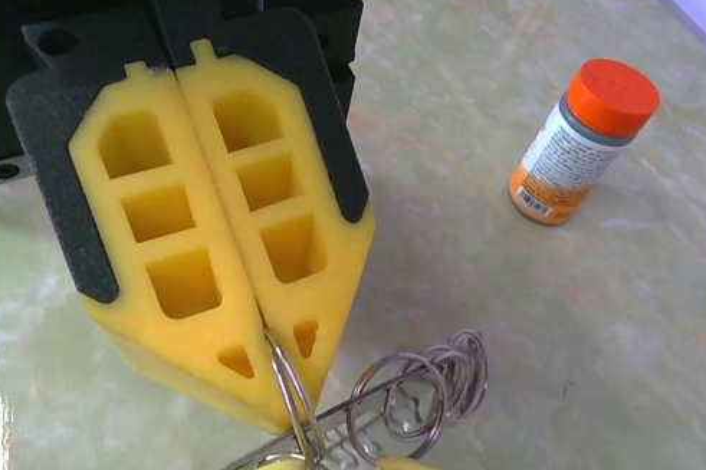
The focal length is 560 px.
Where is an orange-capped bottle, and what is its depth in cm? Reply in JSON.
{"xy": [610, 99], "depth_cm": 32.5}
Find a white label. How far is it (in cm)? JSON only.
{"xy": [562, 157], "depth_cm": 36.1}
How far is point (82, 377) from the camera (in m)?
0.299
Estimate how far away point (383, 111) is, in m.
0.452
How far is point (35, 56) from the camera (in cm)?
9.5
